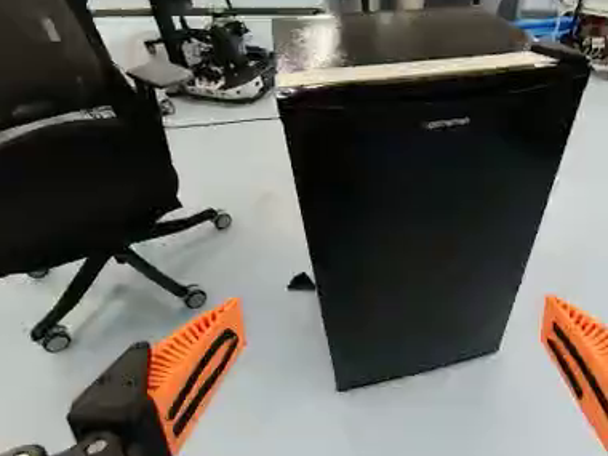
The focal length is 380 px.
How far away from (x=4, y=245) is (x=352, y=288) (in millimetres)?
750

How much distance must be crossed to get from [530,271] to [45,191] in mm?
1353

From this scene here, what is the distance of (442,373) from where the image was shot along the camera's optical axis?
37.68 inches

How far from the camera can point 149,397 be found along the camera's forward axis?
12.9 cm

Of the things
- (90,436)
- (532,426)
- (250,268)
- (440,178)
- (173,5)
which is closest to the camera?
(90,436)

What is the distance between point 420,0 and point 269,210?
8.027ft

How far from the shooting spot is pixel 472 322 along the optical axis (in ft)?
2.797

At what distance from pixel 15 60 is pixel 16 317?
2.619 feet

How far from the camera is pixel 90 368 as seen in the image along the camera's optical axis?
1196 mm

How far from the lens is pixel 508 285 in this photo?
2.543 ft

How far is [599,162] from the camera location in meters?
1.525

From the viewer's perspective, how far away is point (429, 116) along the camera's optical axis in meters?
0.508

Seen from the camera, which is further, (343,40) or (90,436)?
(343,40)

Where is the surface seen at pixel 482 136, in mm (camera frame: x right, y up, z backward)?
(267, 139, -533)

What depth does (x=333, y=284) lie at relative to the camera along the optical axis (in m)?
0.711

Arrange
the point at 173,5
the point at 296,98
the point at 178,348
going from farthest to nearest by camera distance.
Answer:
the point at 173,5, the point at 296,98, the point at 178,348

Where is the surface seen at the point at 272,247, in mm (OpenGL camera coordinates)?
(-103, -69, -1446)

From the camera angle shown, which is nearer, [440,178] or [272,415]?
[440,178]

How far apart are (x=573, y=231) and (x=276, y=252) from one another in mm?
1103

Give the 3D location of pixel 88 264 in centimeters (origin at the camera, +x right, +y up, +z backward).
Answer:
(-62.5, -10.9, -131.5)

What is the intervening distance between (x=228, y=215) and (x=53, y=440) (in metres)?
0.815

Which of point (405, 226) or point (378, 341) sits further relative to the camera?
point (378, 341)

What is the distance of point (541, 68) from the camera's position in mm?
477
